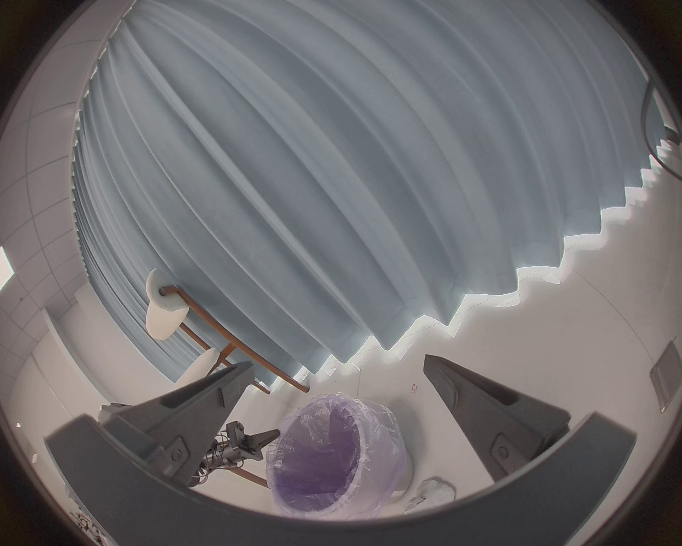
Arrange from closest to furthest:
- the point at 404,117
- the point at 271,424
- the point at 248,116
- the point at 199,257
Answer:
the point at 404,117 < the point at 248,116 < the point at 199,257 < the point at 271,424

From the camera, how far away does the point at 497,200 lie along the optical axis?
0.339 meters

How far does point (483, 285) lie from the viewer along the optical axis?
49.5 centimetres

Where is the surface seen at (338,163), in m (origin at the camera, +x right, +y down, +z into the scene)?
(-0.005, -0.251, 0.384)

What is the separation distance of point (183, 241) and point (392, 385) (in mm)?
928

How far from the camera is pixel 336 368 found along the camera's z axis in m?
0.793

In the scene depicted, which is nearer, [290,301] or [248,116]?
[248,116]

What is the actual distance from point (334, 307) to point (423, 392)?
16.45 inches

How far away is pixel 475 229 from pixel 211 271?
2.904ft

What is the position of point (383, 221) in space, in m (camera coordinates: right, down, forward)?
(0.103, -0.126, 0.437)

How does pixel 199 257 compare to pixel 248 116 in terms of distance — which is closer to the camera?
pixel 248 116

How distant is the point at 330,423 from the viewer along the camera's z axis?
1.030ft

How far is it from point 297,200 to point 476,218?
1.501 feet

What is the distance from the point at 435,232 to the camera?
477 mm

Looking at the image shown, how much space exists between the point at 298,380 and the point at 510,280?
1004 mm

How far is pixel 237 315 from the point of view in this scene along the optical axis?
768 millimetres

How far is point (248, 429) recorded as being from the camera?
2.489ft

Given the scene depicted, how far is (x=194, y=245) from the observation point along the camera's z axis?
1.944 ft

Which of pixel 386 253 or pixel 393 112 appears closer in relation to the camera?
pixel 393 112

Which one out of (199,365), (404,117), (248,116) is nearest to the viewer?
(404,117)

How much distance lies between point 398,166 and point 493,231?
286mm

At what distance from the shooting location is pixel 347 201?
1.576 feet

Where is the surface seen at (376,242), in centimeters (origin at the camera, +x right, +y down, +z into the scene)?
(10.4, -8.9, 52.9)
